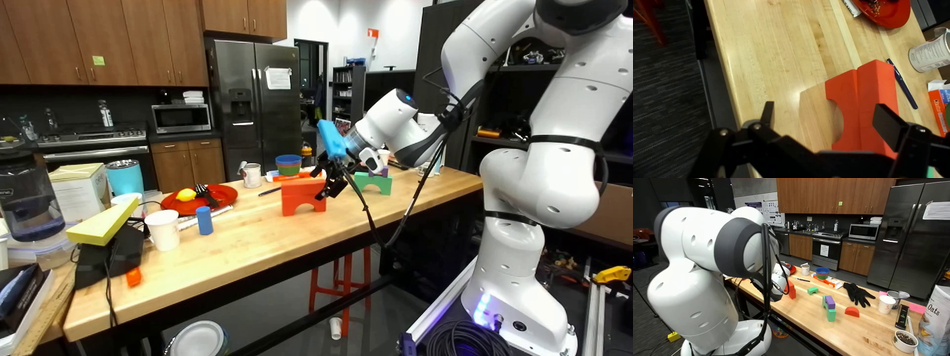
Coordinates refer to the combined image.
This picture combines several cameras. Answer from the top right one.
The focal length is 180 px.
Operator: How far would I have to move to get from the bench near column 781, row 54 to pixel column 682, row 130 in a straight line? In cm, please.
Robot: About 106.6 cm apart.
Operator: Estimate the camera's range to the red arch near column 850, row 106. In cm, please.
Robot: 28.6 cm from the camera.
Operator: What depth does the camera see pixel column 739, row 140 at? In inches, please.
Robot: About 4.3 in from the camera.
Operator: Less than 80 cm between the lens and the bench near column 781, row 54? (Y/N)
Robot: Y
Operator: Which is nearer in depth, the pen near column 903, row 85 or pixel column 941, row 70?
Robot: Looks like the pen near column 903, row 85.
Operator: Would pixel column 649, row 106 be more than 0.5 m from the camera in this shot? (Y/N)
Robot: Y
